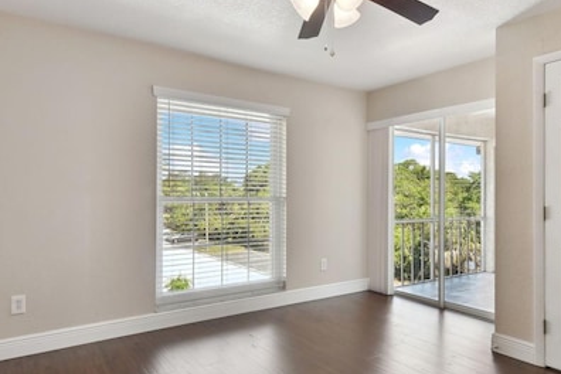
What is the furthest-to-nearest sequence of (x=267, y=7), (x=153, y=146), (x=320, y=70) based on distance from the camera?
(x=320, y=70), (x=153, y=146), (x=267, y=7)

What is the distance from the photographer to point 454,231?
4421mm

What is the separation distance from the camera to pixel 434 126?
4.39 m

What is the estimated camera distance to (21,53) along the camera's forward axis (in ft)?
9.88

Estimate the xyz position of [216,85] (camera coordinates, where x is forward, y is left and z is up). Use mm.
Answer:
(3900, 611, 972)

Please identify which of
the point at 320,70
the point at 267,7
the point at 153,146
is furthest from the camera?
the point at 320,70

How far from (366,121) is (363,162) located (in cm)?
52

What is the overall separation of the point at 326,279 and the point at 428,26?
9.41 feet

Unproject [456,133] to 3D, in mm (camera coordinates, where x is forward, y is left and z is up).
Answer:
(4244, -1902, 568)

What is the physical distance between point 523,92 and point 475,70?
1.06 meters

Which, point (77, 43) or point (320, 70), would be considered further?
point (320, 70)

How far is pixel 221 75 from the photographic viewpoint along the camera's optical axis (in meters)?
3.94

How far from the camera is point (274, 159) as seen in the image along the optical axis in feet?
14.1

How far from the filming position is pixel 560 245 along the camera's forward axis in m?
2.67

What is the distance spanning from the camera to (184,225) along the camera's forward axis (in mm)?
3711

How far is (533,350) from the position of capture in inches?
108

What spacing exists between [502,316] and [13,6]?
4.18 meters

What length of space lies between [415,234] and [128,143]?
3340 mm

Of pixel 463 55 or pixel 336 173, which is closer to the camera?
pixel 463 55

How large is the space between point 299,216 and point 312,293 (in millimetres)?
898

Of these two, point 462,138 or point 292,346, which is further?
point 462,138

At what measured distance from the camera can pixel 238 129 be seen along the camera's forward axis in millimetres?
4033

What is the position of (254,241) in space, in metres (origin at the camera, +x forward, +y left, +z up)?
(4.14, 0.26, -0.57)
